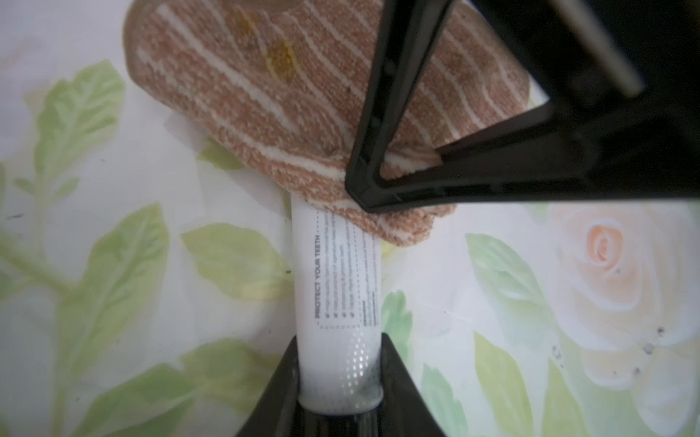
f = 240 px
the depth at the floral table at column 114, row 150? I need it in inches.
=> around 3.9 inches
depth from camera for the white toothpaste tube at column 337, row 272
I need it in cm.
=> around 8.7 centimetres
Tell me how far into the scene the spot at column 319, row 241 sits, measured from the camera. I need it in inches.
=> around 3.6 inches
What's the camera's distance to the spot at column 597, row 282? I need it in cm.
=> around 13.5 centimetres
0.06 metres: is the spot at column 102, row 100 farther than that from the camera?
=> yes
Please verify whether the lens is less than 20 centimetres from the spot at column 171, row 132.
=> yes
